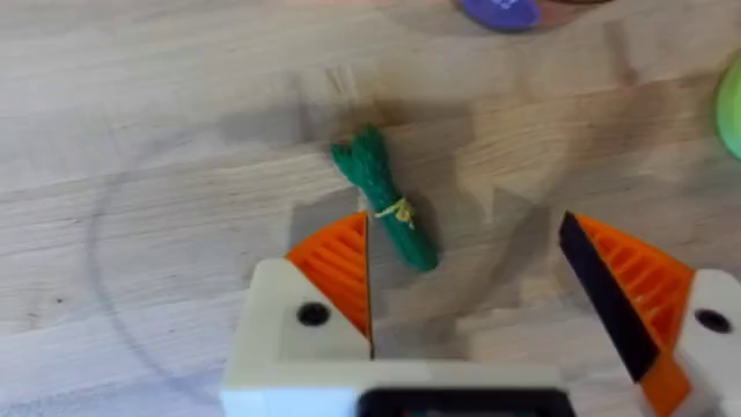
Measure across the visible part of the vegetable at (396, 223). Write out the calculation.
Physical span ≈ 9.8 cm
Opposite edges: (352, 135), (420, 271)
Apparent span = √((420 − 352)² + (271 − 135)²) = 152 px
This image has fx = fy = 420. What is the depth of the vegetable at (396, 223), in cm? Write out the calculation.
Depth = focal length × physical span / apparent span = 420 × 9.8 / 152 = 27.1 cm
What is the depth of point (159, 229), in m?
0.281
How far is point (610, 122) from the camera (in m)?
0.300
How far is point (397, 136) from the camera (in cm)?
28.8
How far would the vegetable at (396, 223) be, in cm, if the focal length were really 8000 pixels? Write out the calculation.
Depth = focal length × physical span / apparent span = 8000 × 9.8 / 152 = 515.8 cm
